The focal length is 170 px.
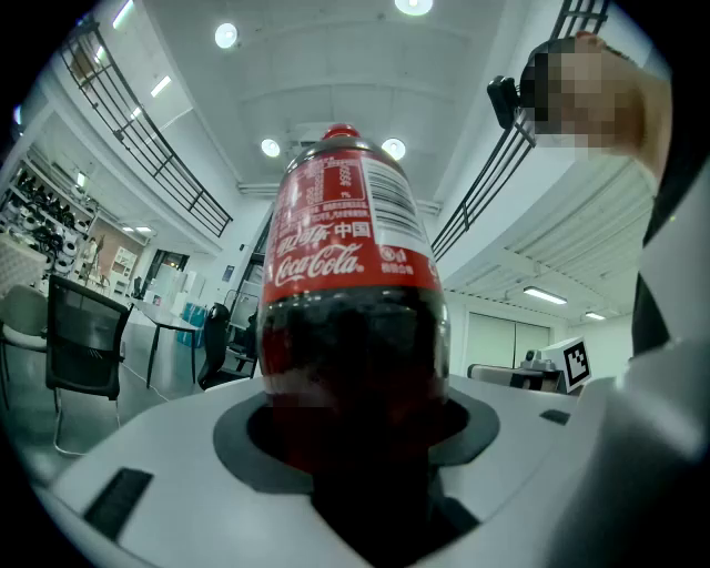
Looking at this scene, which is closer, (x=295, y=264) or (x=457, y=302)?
(x=295, y=264)

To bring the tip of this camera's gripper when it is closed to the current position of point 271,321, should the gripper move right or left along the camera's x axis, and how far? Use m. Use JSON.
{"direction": "left", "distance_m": 0.045}

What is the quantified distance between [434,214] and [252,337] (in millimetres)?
5604

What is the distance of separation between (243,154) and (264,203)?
1.529 meters

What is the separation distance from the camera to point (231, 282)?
3.633 meters

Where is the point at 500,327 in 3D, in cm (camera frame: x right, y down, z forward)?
(359.5, 105.5, 337.0)

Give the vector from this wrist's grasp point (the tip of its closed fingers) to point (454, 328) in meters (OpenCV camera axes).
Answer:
(2.175, 0.919, 3.287)

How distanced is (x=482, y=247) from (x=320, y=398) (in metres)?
2.216

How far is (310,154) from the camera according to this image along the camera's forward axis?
0.304 feet

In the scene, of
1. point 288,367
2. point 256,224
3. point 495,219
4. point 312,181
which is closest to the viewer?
point 288,367

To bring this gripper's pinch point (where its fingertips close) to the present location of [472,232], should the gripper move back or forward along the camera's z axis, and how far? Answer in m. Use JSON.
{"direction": "forward", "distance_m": 1.844}

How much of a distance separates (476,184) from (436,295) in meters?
3.038

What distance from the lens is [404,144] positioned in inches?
109.69

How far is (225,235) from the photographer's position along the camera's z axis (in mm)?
3991

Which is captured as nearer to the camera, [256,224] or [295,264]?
[295,264]

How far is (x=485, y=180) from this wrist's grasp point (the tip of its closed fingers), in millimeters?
2925

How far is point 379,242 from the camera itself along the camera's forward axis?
0.070m

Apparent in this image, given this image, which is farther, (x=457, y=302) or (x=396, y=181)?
(x=457, y=302)

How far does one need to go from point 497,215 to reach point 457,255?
99.0 centimetres

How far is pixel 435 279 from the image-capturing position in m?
0.078

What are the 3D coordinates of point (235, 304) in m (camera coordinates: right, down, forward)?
(-3.041, 0.473, 3.662)

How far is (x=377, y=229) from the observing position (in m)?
0.072

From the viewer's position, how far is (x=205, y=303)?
342.7 centimetres

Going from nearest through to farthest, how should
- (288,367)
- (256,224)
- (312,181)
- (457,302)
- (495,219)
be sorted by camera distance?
(288,367)
(312,181)
(495,219)
(457,302)
(256,224)

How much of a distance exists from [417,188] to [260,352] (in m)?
4.848

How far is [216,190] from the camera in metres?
3.384

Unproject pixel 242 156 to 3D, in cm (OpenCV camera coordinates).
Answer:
(-313.4, -353.1, 337.5)
